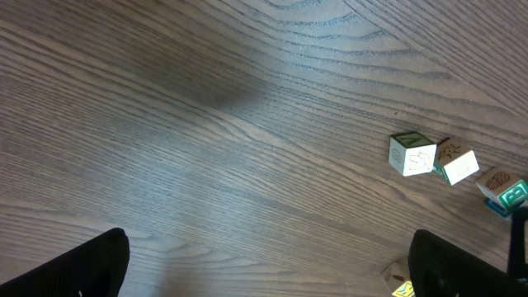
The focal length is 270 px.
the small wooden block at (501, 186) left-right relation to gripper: right
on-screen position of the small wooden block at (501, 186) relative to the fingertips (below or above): above
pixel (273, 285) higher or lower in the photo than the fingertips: lower
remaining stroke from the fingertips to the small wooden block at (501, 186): 17.1 centimeters
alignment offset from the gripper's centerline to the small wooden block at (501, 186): 25.7 centimeters to the right / 9.1 centimeters down
